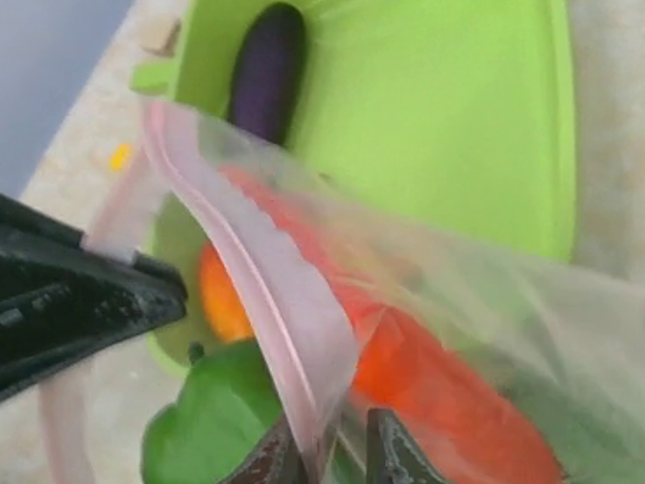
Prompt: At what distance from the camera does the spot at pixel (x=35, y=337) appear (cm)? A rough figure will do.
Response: 23

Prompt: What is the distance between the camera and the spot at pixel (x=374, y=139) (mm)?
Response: 557

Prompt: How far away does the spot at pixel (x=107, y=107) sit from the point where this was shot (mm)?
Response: 739

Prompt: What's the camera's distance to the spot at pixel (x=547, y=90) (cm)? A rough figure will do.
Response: 50

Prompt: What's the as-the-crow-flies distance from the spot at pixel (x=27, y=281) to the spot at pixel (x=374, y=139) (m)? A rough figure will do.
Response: 0.36

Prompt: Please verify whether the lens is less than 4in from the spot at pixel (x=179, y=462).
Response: No.

